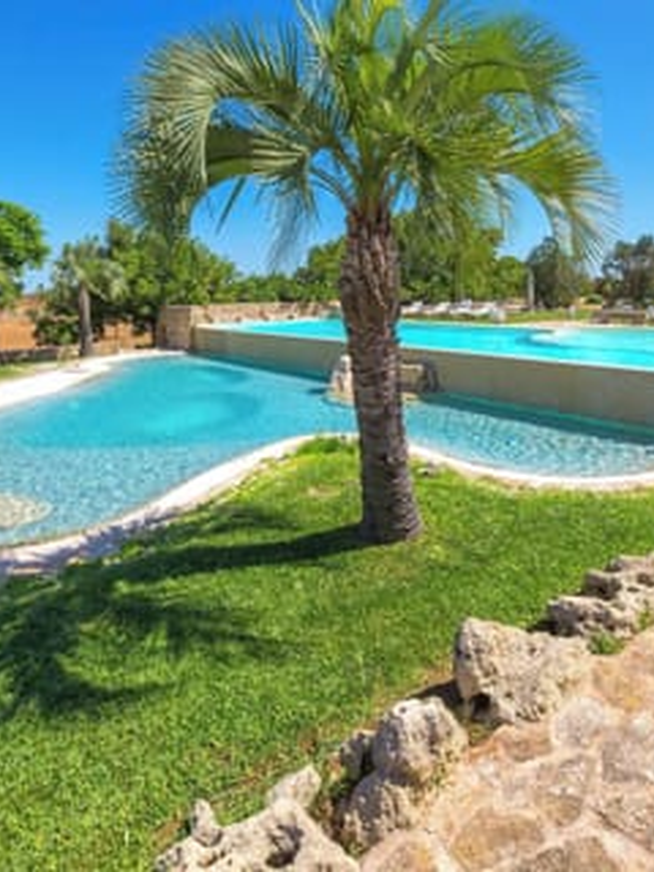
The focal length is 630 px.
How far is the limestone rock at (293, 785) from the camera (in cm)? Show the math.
Endpoints: (265, 804), (322, 777)
True span ≈ 29.1 cm
Span in the image = sqrt((322 - 265)^2 + (804 - 777)^2) = 63 px
Distance from the camera = focal length * true span / span in the image = 630 * 29.1 / 63 = 291.0 cm
